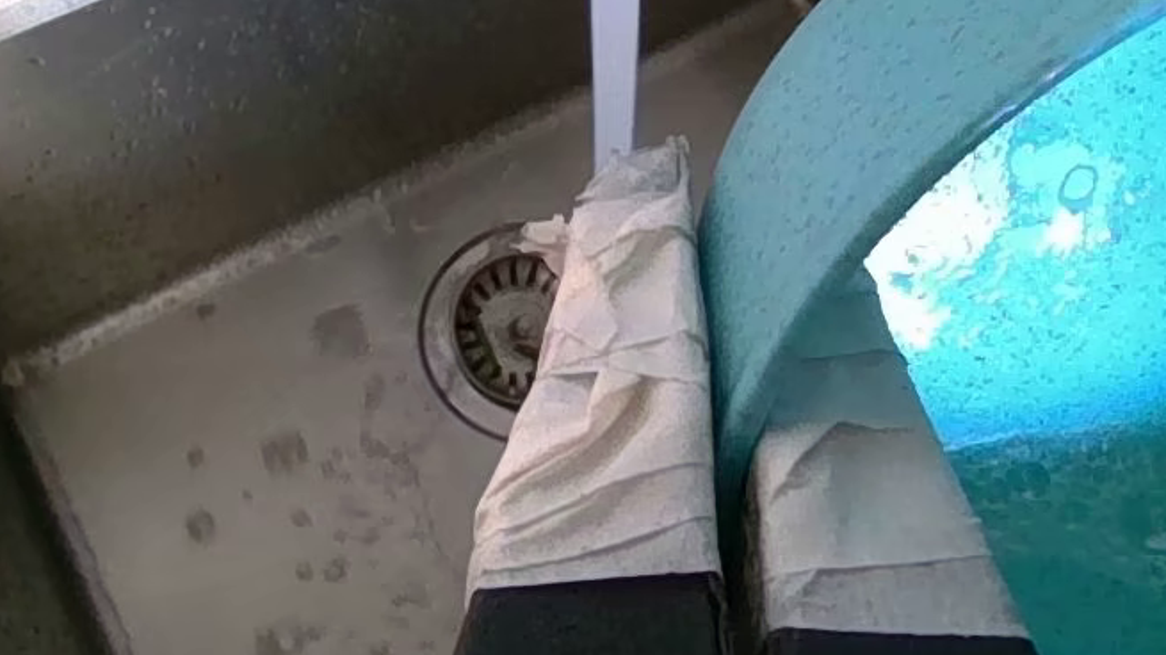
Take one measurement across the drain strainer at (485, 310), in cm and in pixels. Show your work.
Physical span ~ 10.4 cm
Endpoints: (459, 417), (506, 227)
Span in the image = sqrt((506 - 459)**2 + (417 - 227)**2) = 196 px
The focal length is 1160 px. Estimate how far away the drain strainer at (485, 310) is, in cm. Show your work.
Depth = focal length * physical span / span in the image = 1160 * 10.4 / 196 = 61.6 cm
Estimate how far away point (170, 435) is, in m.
0.548
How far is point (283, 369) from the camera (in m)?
0.566
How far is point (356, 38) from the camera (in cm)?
50.1
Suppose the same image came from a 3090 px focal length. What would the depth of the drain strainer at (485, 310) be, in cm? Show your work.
Depth = focal length * physical span / span in the image = 3090 * 10.4 / 196 = 164.0 cm
